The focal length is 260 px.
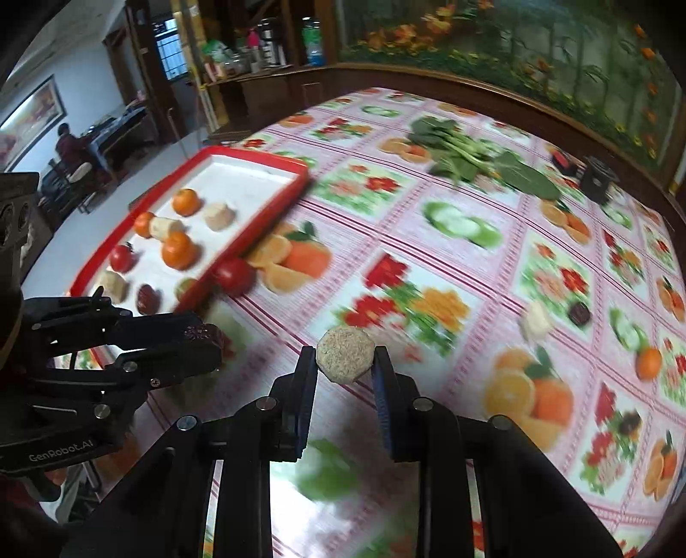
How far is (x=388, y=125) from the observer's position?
0.392 metres

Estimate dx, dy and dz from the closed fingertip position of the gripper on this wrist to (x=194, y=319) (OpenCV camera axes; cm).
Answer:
(-8.4, -1.7, 0.4)

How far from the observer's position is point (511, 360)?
162 millimetres

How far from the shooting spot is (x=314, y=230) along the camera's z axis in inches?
9.95

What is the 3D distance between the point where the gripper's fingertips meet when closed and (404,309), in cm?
8.3

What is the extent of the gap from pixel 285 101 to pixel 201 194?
4.198ft

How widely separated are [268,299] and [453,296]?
0.150 m

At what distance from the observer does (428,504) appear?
0.040 meters

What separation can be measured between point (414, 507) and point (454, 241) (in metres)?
0.220

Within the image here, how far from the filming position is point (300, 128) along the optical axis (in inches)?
15.75

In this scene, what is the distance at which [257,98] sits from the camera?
1.258m

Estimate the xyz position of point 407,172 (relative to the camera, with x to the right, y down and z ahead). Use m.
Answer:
(0.083, -0.141, 0.300)

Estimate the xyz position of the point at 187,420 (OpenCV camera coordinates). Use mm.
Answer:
(-48, 42, 65)

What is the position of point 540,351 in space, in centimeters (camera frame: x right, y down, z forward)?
(15.9, 5.2, 16.1)

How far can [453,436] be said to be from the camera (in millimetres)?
60

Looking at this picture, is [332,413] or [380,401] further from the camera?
[332,413]

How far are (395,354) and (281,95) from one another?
153.7cm

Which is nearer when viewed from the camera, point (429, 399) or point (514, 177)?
point (429, 399)

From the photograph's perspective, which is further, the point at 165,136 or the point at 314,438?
the point at 165,136

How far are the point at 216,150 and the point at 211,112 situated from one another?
6.238ft

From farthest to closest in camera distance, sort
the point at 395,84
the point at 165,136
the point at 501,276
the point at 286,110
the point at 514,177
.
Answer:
1. the point at 165,136
2. the point at 286,110
3. the point at 395,84
4. the point at 514,177
5. the point at 501,276

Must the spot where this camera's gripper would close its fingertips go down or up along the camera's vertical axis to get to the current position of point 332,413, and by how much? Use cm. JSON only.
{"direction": "down", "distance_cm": 4.6}

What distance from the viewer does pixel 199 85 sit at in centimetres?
134.9

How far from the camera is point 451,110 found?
425 mm

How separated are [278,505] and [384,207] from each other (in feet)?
0.903

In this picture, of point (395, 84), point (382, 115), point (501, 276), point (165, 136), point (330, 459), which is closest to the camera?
point (330, 459)

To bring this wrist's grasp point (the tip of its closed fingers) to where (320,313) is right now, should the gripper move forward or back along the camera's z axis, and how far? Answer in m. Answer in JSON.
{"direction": "forward", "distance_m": 0.071}
